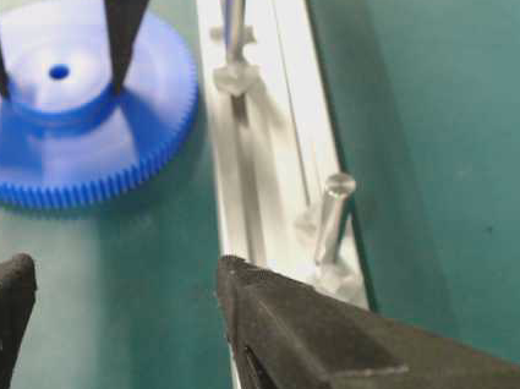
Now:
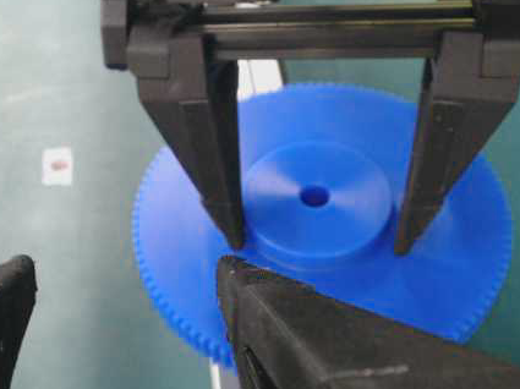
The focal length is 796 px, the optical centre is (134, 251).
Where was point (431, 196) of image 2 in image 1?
moved
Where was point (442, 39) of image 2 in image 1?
moved
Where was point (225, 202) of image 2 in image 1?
moved
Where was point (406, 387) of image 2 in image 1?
on the gripper
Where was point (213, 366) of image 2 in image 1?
hidden
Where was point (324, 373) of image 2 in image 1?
on the gripper
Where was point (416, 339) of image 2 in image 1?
on the gripper
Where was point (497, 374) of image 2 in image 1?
on the gripper
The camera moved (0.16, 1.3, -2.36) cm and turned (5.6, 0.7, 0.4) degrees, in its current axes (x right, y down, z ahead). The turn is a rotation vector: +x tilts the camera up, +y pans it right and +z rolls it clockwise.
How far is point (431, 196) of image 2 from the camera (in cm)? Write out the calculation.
In image 1: it moved, so can't triangulate
Depth by eye ≈ 22.4 cm
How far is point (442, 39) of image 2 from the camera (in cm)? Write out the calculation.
In image 1: it moved, so can't triangulate
Depth by eye ≈ 19.6 cm
